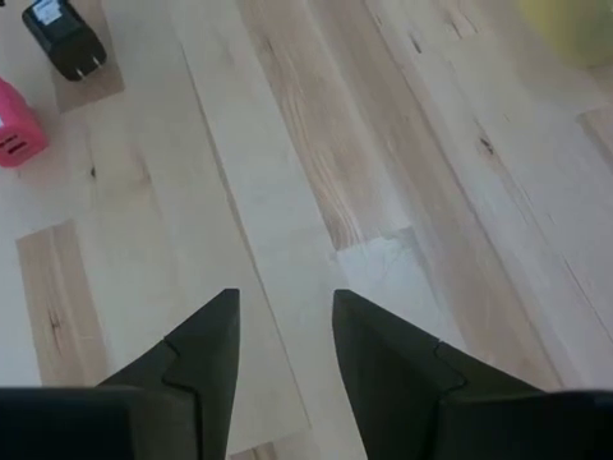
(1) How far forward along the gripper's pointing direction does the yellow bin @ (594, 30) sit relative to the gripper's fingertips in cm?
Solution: 14.5 centimetres
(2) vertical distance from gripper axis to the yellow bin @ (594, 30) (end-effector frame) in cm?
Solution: up: 7.9 centimetres
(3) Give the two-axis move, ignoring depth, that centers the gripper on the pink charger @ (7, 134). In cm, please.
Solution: left: 15.3 centimetres, up: 2.5 centimetres
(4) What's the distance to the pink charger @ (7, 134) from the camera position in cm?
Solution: 24.1 centimetres
